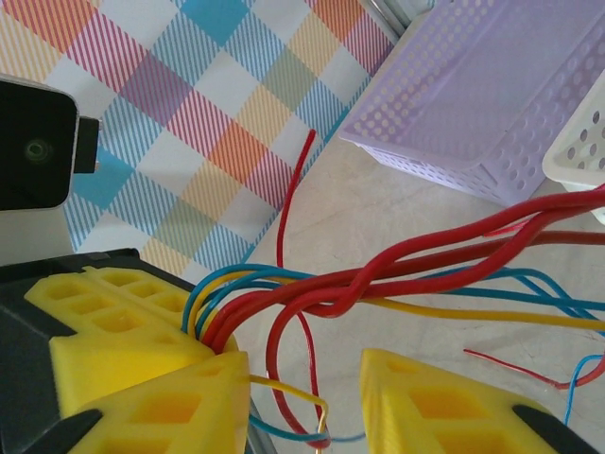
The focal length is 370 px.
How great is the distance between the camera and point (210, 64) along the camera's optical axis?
2.139 ft

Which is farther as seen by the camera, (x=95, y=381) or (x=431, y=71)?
(x=431, y=71)

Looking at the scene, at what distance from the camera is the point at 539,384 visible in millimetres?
252

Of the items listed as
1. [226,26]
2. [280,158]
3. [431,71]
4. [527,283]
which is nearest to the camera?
[527,283]

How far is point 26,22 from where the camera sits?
53.5 cm

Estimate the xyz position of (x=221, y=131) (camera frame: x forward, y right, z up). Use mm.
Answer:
(685, -141, 178)

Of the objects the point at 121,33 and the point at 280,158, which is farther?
the point at 280,158

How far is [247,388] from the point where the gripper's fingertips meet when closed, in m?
0.015

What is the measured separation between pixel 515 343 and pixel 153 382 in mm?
286

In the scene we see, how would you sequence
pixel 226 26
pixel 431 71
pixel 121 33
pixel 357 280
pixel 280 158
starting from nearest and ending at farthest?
pixel 357 280
pixel 431 71
pixel 121 33
pixel 226 26
pixel 280 158

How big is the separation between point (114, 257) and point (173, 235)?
1.869ft

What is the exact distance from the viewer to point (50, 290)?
0.107 m

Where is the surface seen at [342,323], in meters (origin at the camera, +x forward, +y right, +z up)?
(0.426, 0.051, -0.109)

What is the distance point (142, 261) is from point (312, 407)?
313 millimetres

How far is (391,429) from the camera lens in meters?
0.063

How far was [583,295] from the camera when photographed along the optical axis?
0.260 m

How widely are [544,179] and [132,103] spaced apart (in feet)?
1.949

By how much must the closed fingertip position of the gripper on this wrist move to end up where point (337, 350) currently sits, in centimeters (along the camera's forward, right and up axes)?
(31.7, 4.2, -10.0)

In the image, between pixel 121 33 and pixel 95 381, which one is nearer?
pixel 95 381

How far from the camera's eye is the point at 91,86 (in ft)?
1.917

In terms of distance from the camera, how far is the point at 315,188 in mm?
655

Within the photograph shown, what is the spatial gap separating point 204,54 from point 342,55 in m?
0.281

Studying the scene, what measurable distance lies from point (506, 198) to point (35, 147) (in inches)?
13.31

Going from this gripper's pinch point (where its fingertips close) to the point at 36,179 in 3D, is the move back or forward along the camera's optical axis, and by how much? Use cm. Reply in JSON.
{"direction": "forward", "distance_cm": 3.2}

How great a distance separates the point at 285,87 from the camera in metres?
0.719

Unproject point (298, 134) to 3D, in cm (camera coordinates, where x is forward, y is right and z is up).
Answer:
(75.1, 0.0, 18.9)

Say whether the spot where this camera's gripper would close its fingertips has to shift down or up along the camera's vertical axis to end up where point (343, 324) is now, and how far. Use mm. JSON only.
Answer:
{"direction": "down", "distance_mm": 75}
